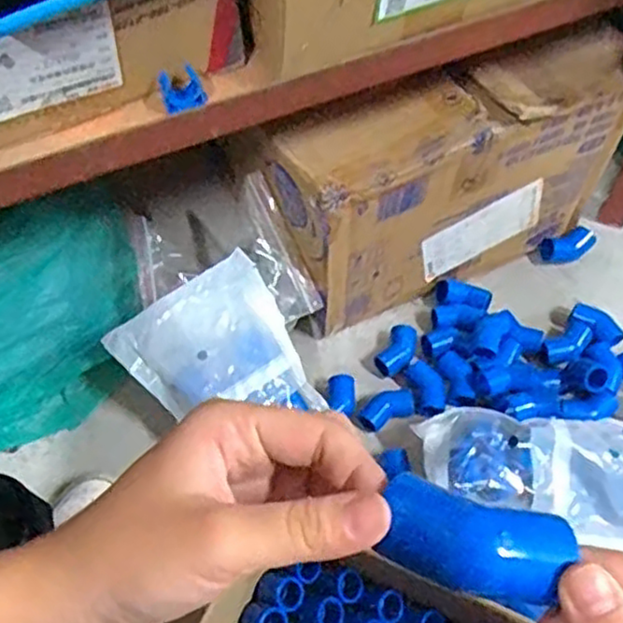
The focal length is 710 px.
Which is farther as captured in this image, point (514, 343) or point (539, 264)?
point (539, 264)

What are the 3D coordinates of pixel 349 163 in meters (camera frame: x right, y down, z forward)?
(0.030, -0.117, 0.573)

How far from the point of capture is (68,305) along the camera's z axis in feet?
2.14

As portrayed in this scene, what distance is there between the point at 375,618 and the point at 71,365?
36.3 cm

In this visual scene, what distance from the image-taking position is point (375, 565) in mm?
566

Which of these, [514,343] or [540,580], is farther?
[514,343]

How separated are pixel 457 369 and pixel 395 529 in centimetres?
50.4

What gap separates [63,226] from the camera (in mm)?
672

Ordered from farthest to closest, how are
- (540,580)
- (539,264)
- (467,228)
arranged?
(539,264) > (467,228) > (540,580)

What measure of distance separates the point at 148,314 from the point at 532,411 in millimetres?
359

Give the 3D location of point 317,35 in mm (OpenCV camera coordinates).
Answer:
(3, -168, 440)

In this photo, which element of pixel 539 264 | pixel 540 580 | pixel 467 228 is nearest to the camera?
pixel 540 580

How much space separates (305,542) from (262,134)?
1.472ft

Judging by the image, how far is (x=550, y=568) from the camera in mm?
194

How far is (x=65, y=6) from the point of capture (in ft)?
1.19

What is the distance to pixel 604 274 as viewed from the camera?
765 millimetres

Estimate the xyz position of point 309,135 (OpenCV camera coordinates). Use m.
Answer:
(-0.002, -0.146, 0.600)

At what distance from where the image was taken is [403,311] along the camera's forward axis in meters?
0.75

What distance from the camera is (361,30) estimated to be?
0.45m

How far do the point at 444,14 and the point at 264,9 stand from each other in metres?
0.12

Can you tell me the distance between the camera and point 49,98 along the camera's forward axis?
428mm

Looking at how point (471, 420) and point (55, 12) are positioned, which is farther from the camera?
point (471, 420)

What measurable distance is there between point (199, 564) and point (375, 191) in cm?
42.0
